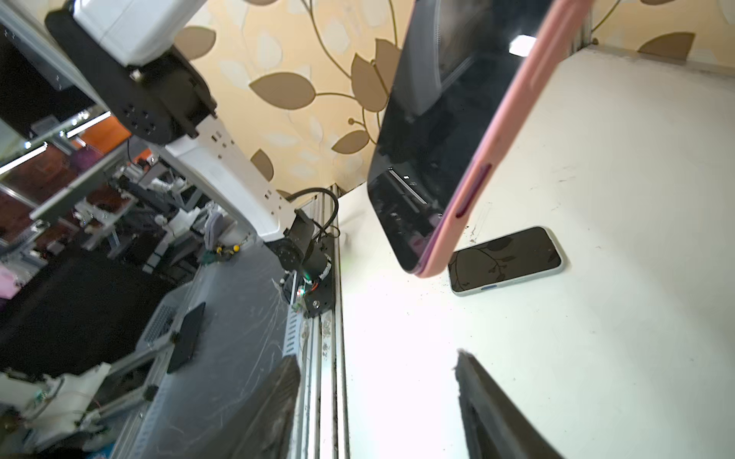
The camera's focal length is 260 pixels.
1. Identify the one closer to the camera: the phone or the case.
(1) the phone
(2) the case
2
2. To pick up the phone, how wide is it across?
(1) 10.1 centimeters
(2) 6.7 centimeters
2
